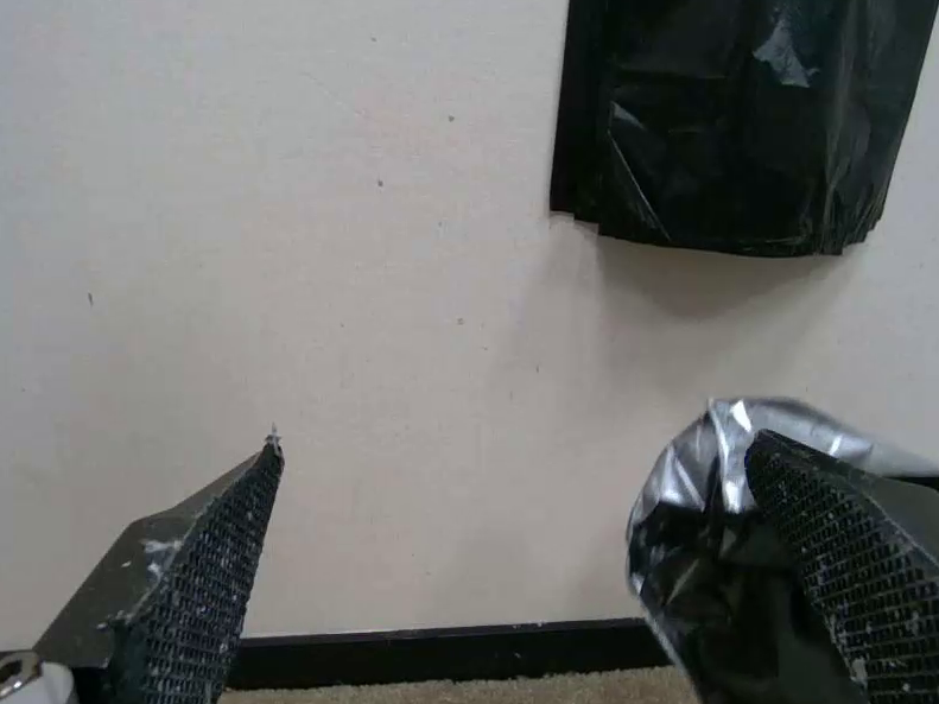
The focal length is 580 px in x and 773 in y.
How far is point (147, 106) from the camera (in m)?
0.469
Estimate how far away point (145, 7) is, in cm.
44.5
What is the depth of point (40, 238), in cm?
49.4
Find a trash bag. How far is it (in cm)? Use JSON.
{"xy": [736, 106], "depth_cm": 45.5}
